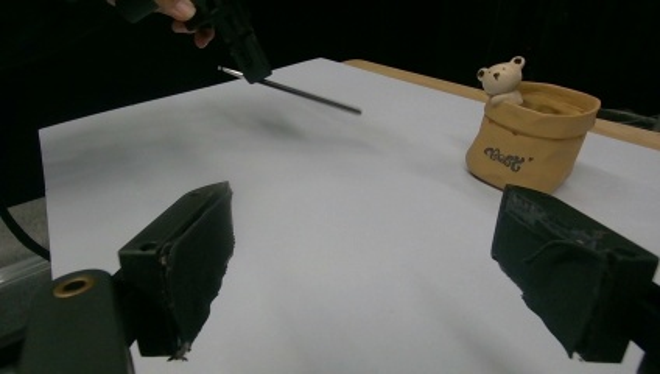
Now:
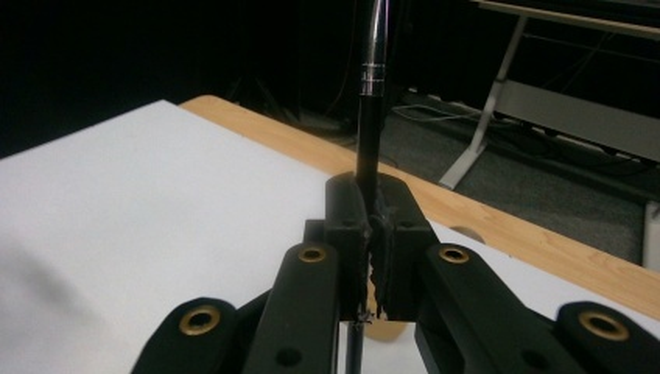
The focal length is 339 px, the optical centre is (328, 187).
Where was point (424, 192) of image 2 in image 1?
hidden
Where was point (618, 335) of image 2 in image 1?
on the gripper
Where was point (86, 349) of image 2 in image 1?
[269, 174]
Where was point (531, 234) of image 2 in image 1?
out of view
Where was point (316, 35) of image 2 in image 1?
[455, 32]
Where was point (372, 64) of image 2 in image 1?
moved
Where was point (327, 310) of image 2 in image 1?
on the gripper
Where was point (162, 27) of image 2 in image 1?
[316, 28]
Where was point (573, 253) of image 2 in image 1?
out of view
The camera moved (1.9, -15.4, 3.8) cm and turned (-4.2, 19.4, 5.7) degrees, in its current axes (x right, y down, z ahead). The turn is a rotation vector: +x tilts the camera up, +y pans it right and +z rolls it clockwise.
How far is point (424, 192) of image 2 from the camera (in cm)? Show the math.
Match in image 1: hidden, so can't triangulate
Estimated depth ≈ 47.7 cm
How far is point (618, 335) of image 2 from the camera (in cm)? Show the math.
Match in image 1: it moves with the camera, so can't triangulate
Estimated depth ≈ 5.3 cm
